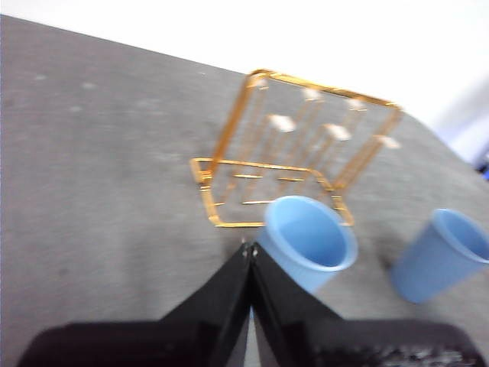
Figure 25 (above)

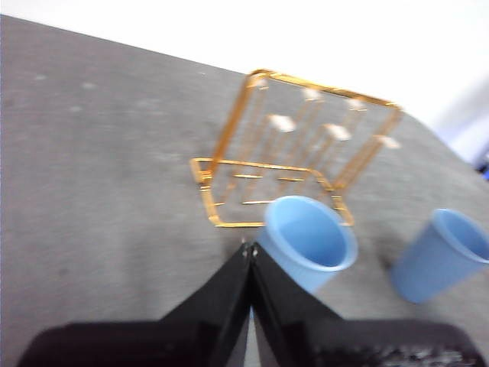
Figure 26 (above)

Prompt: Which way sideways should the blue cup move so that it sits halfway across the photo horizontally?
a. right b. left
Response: b. left

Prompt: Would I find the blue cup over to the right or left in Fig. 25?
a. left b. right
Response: b. right

